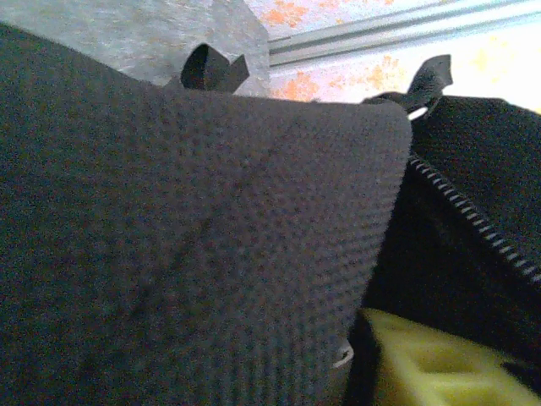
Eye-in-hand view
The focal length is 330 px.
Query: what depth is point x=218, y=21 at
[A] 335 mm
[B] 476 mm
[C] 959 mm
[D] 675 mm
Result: A
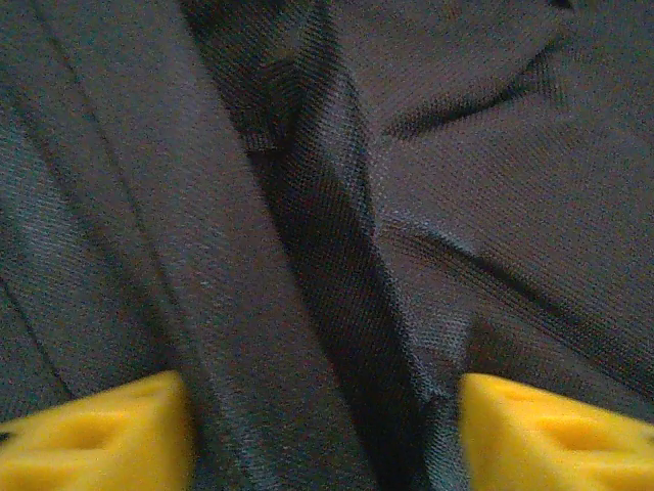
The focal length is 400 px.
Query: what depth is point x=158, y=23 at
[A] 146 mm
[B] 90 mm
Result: B
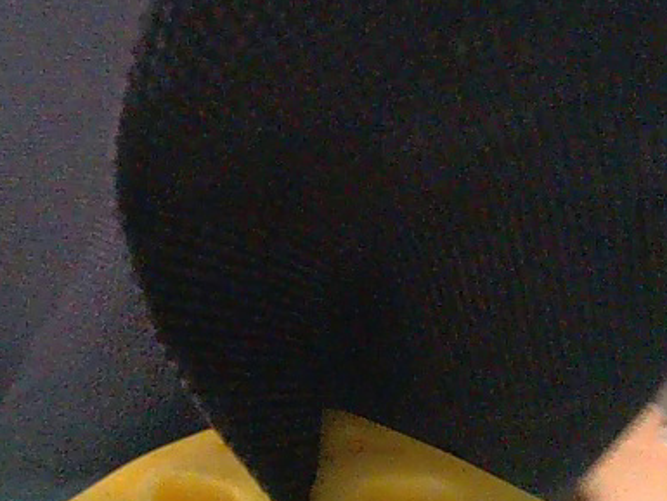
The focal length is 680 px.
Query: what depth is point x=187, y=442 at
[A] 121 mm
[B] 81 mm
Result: B
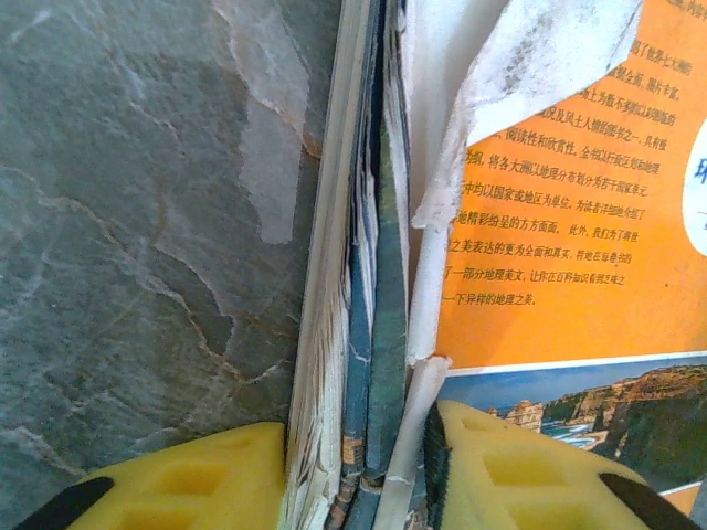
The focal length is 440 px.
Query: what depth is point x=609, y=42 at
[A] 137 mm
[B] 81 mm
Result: B
